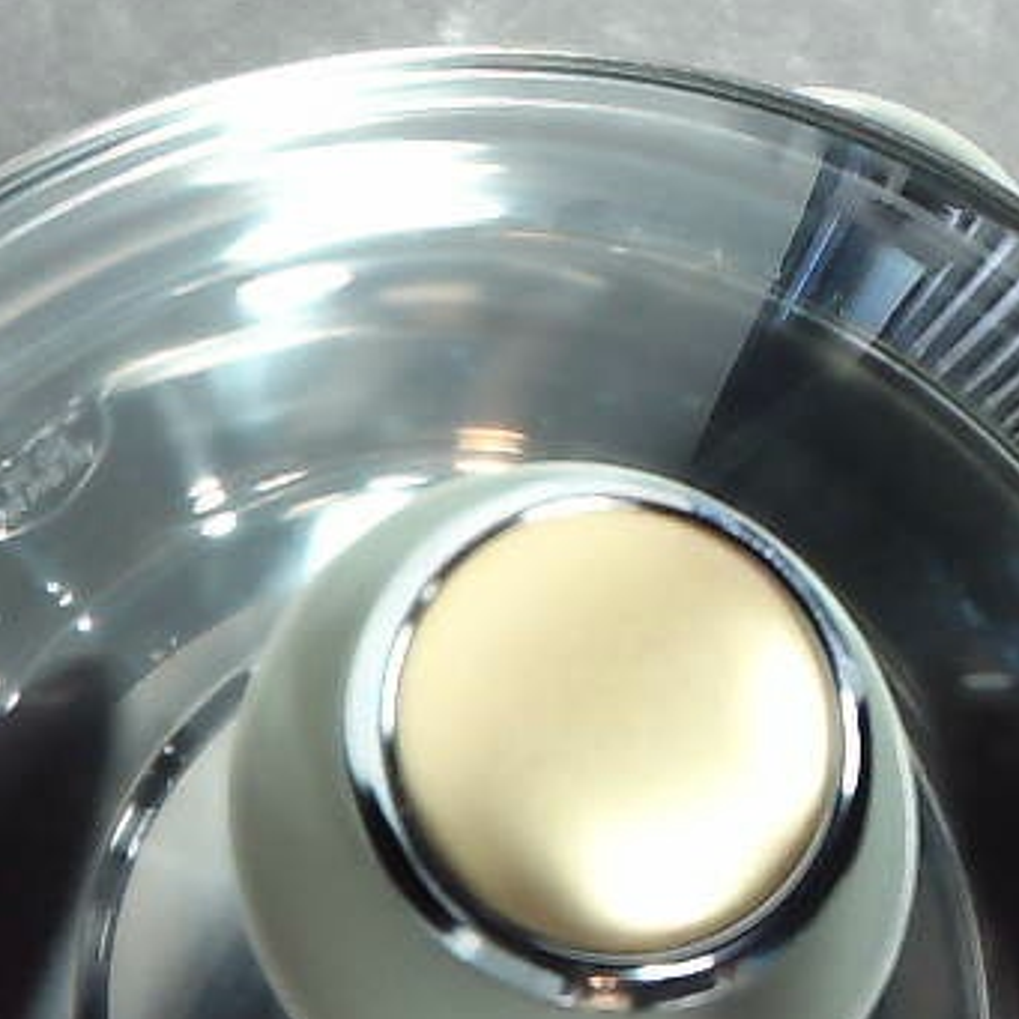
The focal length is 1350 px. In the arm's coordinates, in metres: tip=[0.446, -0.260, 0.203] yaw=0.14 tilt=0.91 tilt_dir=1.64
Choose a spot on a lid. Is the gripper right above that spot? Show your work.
Lid: at (85, 428)
Spot straight below the gripper: (520, 691)
Offset right in the picture ≈ -0.059 m
Offset up in the picture ≈ 0.055 m
Picture right, in the arm's axes = (cos(yaw), sin(yaw)) = (cos(0.14), sin(0.14)) = (0.990, 0.140)
Picture up, in the arm's axes = (-sin(yaw), cos(yaw)) = (-0.140, 0.990)
Move = offset right × picture right + offset up × picture up = -0.059 × (0.990, 0.140) + 0.055 × (-0.140, 0.990) = (-0.066, 0.046) m
New position = tip + move = (0.446, -0.260) + (-0.066, 0.046) = (0.380, -0.214) m
Distance to move = √((-0.066)² + 0.046²) = 0.080 m
Lined up (within 0.02 m)? 0.080 ≥ 0.02, so no
